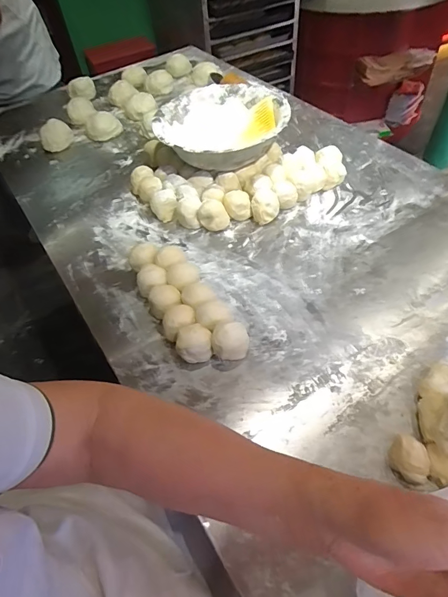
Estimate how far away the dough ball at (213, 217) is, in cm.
77.5
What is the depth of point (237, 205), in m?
0.77
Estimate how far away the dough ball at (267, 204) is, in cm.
78.2
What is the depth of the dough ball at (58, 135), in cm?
103.9
